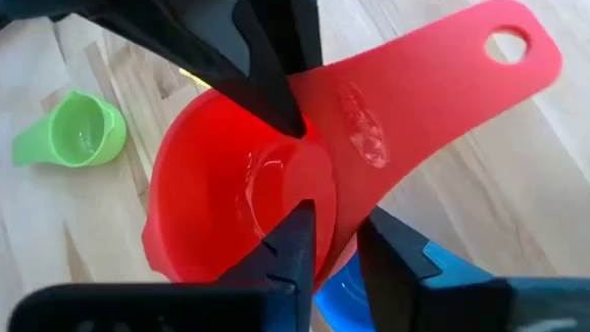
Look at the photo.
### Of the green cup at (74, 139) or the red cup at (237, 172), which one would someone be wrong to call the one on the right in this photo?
the green cup

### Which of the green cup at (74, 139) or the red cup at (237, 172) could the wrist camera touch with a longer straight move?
the green cup

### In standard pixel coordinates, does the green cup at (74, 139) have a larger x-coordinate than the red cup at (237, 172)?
no

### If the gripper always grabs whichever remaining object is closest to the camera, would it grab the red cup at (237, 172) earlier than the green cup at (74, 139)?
yes

